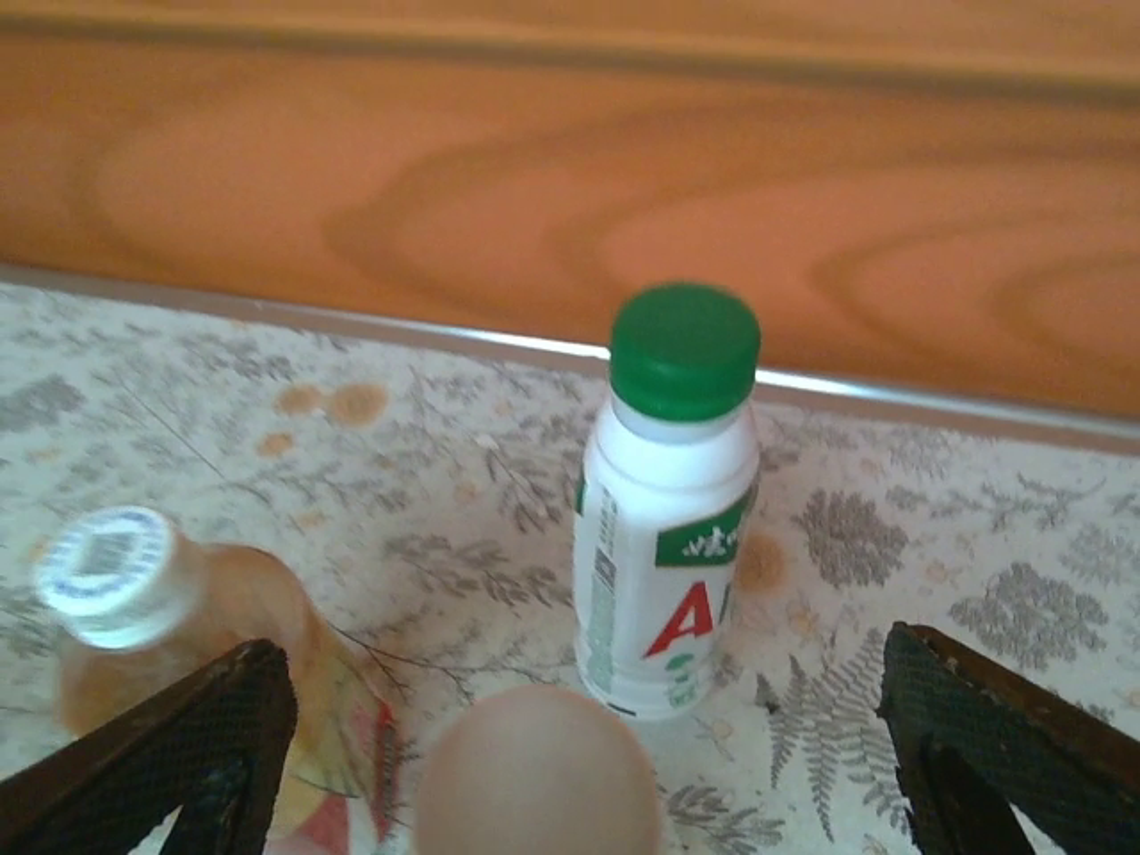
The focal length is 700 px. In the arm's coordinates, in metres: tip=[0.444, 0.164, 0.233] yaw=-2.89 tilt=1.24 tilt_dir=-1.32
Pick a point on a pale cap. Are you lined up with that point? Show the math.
Pale cap: pixel (535, 775)
Going straight down, the gripper lands at: (588, 725)
Error right in the image ≈ -0.008 m
Error up in the image ≈ -0.007 m
Image right, in the arm's axes = (cos(yaw), sin(yaw)) = (cos(-2.89), sin(-2.89)) = (-0.969, -0.249)
Image up, in the arm's axes = (-sin(yaw), cos(yaw)) = (0.249, -0.969)
Move = error right · image right + error up · image up = -0.008 · (-0.969, -0.249) + (-0.007) · (0.249, -0.969) = (0.006, 0.009) m
Target = tip + move = (0.444, 0.164) + (0.006, 0.009) = (0.450, 0.173) m
Distance to move = √(0.006² + 0.009²) = 0.011 m
Lined up (within 0.02 m)? 0.011 < 0.02, so yes
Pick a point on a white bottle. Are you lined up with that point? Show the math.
White bottle: pixel (668, 551)
Going straight down, the gripper lands at: (588, 725)
Error right in the image ≈ 0.026 m
Error up in the image ≈ 0.079 m
Image right, in the arm's axes = (cos(yaw), sin(yaw)) = (cos(-2.89), sin(-2.89)) = (-0.969, -0.249)
Image up, in the arm's axes = (-sin(yaw), cos(yaw)) = (0.249, -0.969)
Move = error right · image right + error up · image up = 0.026 · (-0.969, -0.249) + 0.079 · (0.249, -0.969) = (-0.006, -0.083) m
Target = tip + move = (0.444, 0.164) + (-0.006, -0.083) = (0.438, 0.081) m
Distance to move = √((-0.006)² + (-0.083)²) = 0.083 m
Lined up (within 0.02 m)? 0.083 ≥ 0.02, so no
